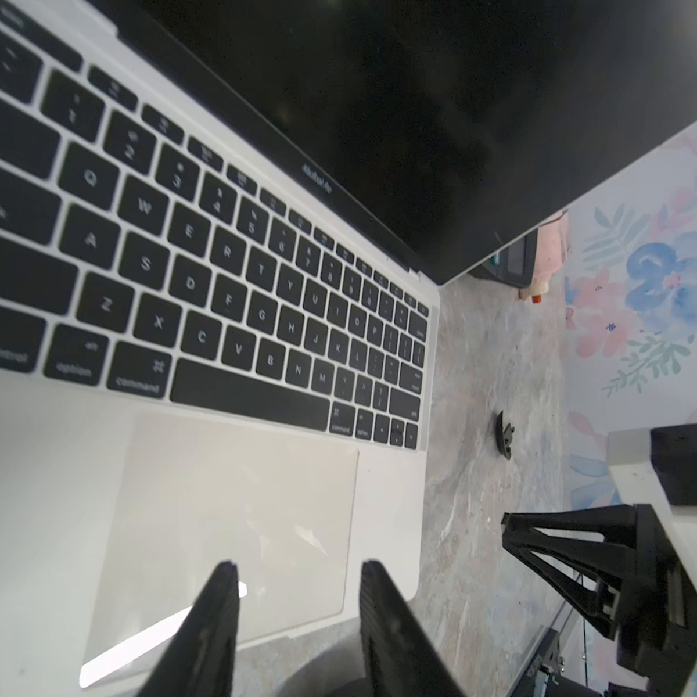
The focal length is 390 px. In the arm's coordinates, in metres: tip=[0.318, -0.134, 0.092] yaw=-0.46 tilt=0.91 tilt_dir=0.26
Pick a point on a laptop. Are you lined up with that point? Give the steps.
Laptop: at (144, 221)
Where the gripper would land, going straight down: (164, 508)
Gap right in the image ≈ -0.012 m
Gap up in the image ≈ 0.101 m
Image right, in the arm's axes = (cos(yaw), sin(yaw)) = (cos(-0.46), sin(-0.46)) = (0.896, -0.444)
Image up, in the arm's axes = (-sin(yaw), cos(yaw)) = (0.444, 0.896)
Move = gap right * image right + gap up * image up = -0.012 * (0.896, -0.444) + 0.101 * (0.444, 0.896) = (0.034, 0.096) m
Target = tip + move = (0.318, -0.134) + (0.034, 0.096) = (0.352, -0.038) m
Distance to move = sqrt(0.034^2 + 0.096^2) = 0.102 m
Lined up (within 0.02 m)? 0.102 >= 0.02, so no
